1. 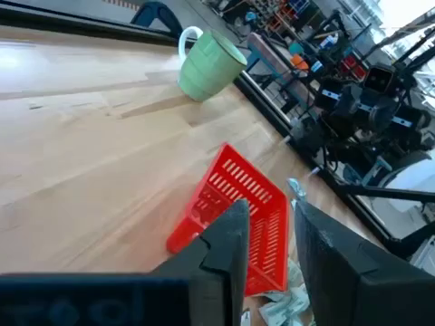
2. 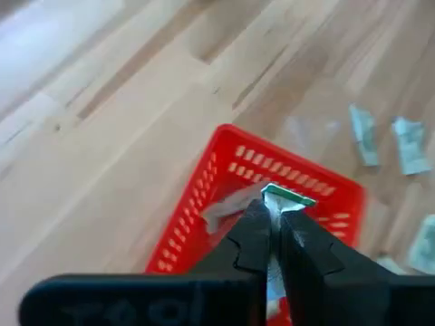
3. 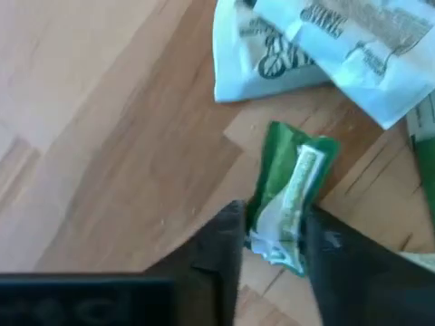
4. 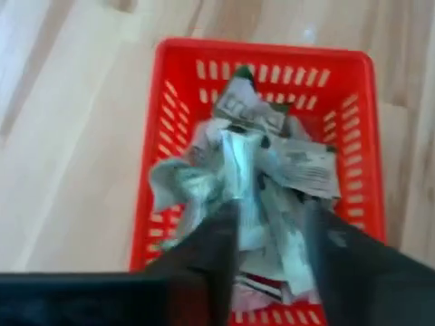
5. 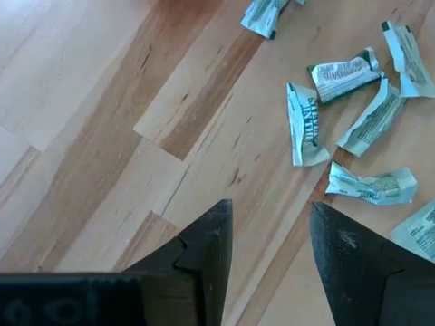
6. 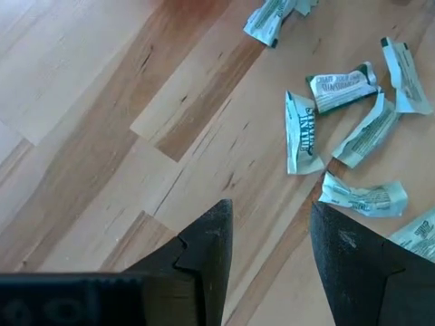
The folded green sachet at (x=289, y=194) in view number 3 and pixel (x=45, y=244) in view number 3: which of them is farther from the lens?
Pixel (x=45, y=244) in view number 3, by depth.
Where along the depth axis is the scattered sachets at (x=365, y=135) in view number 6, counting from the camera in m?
Maybe 0.202 m.
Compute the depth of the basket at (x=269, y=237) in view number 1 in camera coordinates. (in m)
Close to 0.329 m.
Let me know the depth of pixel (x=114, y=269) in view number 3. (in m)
Pixel (x=114, y=269) in view number 3 sits about 0.118 m away.
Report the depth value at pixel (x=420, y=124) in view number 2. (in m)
The depth is 0.289 m.
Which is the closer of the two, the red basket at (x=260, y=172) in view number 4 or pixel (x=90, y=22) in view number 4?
The red basket at (x=260, y=172) in view number 4.
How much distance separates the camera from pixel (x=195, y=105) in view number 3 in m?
Somewhere near 0.104 m.
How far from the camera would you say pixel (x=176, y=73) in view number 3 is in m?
I'd estimate 0.103 m.
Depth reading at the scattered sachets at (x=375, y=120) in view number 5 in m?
0.197 m.
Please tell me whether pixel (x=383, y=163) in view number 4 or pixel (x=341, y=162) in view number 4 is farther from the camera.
Probably pixel (x=383, y=163) in view number 4.
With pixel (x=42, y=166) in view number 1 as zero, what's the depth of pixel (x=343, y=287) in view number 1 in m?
About -0.186 m.
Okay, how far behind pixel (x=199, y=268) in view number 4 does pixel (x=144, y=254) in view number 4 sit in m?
That's about 0.073 m.
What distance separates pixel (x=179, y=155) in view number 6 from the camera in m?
About 0.213 m from the camera.
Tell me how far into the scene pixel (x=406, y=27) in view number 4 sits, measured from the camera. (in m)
Around 0.218 m.
